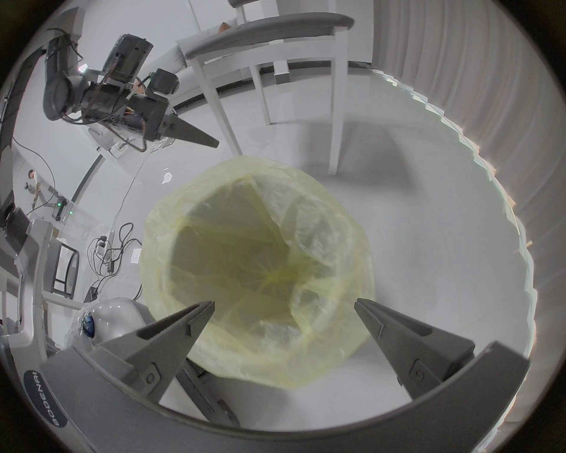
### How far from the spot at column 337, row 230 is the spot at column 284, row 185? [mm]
Around 84 mm, point to point.

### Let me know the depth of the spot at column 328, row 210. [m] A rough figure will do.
0.16 m from the camera.

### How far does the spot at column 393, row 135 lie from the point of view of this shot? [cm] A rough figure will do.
About 57 cm from the camera.

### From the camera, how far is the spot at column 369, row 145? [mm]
Roughly 547 mm.

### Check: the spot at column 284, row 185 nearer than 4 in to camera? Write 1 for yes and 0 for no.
0

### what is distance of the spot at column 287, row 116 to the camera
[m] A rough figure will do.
It's 0.75 m away.

